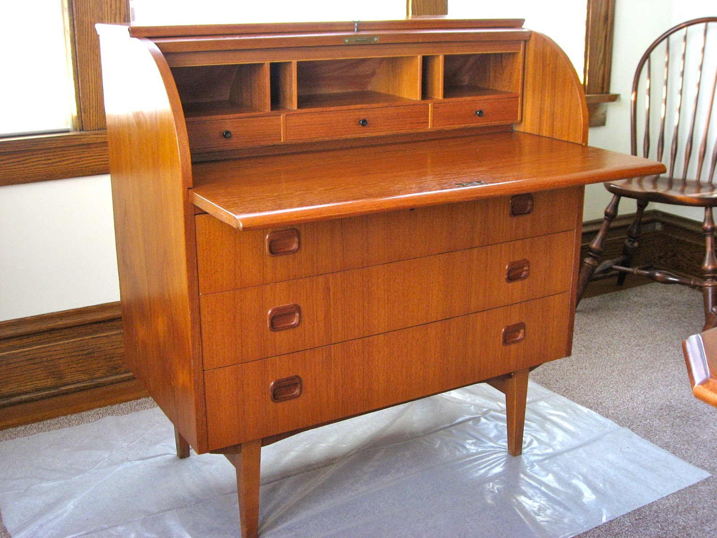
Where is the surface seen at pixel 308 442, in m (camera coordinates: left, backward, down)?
(0.14, -2.22, 0.50)

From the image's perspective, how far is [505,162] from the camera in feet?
5.80

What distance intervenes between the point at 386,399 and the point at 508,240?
480mm

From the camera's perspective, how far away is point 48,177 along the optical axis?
7.38 feet

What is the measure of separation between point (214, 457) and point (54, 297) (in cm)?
71

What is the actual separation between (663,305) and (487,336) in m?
1.56

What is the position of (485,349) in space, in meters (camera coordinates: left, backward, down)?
(-0.32, -1.95, 0.20)

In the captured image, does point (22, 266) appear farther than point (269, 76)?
Yes

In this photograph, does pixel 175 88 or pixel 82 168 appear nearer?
pixel 175 88

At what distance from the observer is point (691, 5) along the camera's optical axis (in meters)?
3.21

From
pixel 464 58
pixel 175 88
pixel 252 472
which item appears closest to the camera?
pixel 175 88

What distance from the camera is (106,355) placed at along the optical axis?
2459 millimetres

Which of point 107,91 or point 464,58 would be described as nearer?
point 107,91

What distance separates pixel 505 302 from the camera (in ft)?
6.33

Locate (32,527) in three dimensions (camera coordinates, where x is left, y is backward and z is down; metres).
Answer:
(0.77, -1.85, 0.61)

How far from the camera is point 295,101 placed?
180cm

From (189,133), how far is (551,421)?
137 cm

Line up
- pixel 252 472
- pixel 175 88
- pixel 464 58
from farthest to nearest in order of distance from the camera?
1. pixel 464 58
2. pixel 252 472
3. pixel 175 88

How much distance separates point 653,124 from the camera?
337 centimetres

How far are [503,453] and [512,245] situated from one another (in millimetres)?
648

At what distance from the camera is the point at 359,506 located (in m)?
1.94

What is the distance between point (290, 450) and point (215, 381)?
647 mm

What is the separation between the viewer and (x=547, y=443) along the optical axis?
2.23m
